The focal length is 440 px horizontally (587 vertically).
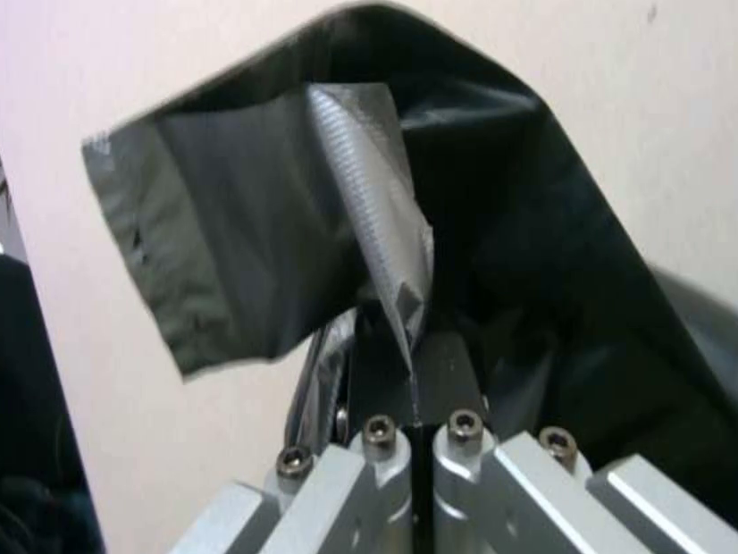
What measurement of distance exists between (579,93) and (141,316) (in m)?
0.439

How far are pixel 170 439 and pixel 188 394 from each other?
0.177 ft

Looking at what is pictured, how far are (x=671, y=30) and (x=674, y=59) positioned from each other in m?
0.010

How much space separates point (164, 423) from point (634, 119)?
1.519 feet

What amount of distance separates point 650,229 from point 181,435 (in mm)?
432

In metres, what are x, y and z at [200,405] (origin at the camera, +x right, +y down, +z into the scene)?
(-0.166, 0.095, 0.426)

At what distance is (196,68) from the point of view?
408 millimetres

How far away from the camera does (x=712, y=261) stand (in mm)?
214

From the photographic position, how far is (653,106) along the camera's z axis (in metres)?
0.218

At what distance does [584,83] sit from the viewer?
0.232m

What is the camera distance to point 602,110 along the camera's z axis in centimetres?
22.9

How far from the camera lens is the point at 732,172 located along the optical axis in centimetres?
20.6

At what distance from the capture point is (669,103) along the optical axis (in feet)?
0.704

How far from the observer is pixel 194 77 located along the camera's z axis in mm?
409

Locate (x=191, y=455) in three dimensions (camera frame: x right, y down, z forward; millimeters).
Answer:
(-182, 137, 442)

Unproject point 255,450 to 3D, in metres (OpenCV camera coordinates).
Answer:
(-0.104, 0.119, 0.396)

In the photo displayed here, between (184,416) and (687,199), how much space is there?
1.435 ft

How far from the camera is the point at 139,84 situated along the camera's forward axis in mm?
458
